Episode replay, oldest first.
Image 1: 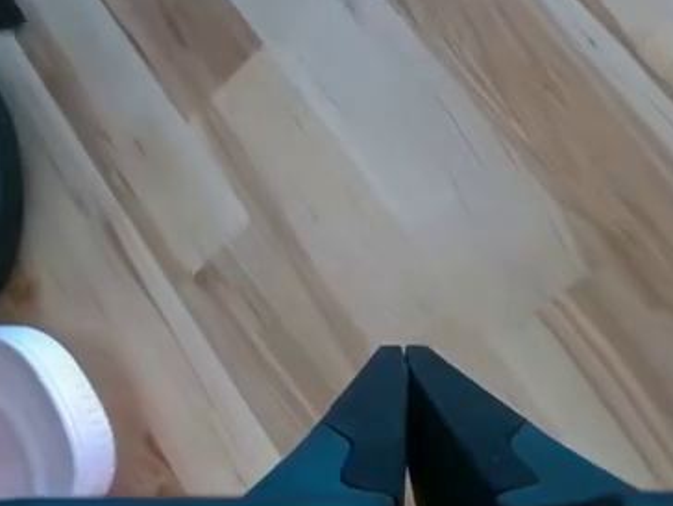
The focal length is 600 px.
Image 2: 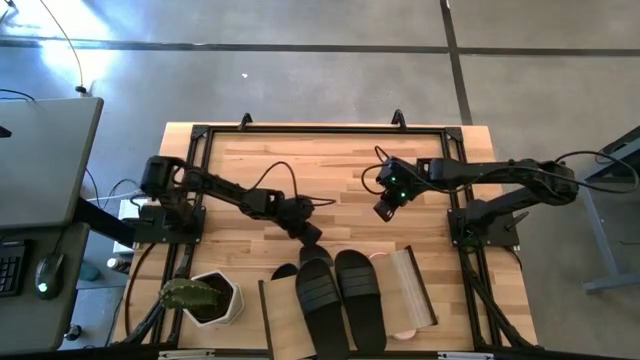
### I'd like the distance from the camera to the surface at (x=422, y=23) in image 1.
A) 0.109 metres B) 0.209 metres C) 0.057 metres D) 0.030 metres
B) 0.209 metres

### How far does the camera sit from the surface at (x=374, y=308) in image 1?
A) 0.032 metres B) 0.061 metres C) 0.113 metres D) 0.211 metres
D) 0.211 metres

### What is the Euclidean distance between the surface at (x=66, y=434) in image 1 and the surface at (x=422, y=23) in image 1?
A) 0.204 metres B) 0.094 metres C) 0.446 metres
A) 0.204 metres

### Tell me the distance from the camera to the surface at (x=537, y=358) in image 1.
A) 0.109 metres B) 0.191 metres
B) 0.191 metres

